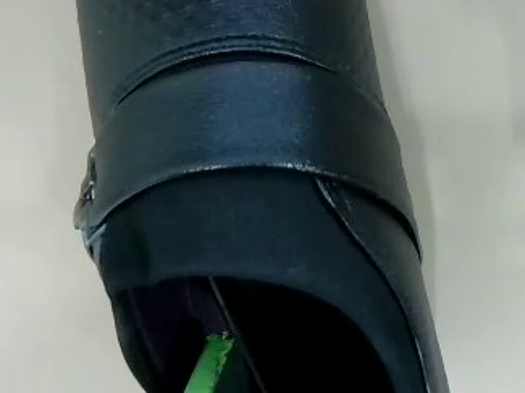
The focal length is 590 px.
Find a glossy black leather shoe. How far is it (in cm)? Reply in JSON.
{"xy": [247, 170], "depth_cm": 9.6}
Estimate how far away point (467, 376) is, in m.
0.198
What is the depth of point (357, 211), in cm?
10.1
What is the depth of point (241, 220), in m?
0.093
